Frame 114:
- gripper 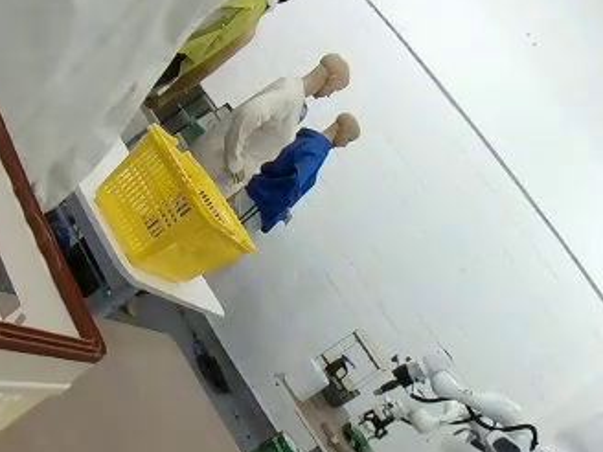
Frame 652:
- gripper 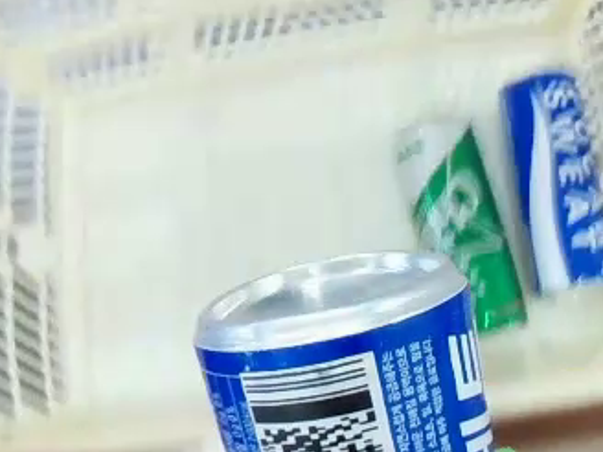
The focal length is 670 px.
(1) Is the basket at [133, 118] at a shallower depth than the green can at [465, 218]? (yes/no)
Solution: no
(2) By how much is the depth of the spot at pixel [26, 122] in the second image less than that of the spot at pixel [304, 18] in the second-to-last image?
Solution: 452 cm
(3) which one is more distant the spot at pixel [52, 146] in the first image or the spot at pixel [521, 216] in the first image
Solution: the spot at pixel [521, 216] in the first image
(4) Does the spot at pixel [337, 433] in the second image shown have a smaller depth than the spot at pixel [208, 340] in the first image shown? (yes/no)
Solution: yes
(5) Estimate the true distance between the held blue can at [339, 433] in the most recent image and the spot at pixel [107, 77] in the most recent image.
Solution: 41 cm
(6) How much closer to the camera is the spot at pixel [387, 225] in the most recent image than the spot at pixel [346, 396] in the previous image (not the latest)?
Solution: 258 cm
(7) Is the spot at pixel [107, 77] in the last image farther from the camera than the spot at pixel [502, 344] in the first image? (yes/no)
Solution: no
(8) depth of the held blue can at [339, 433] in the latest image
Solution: 10 cm
